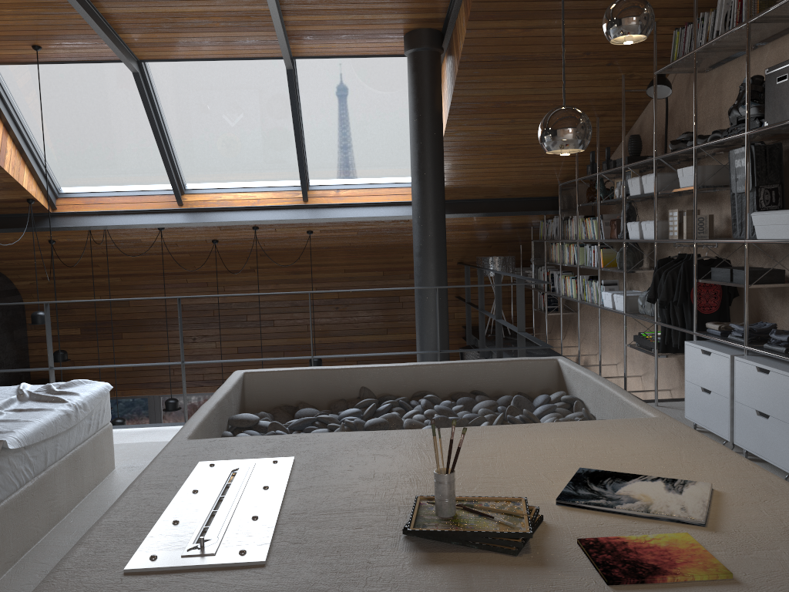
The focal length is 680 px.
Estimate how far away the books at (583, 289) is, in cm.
661.6
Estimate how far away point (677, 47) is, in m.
4.558
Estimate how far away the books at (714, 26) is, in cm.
409.0
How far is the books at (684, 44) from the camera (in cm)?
460.5
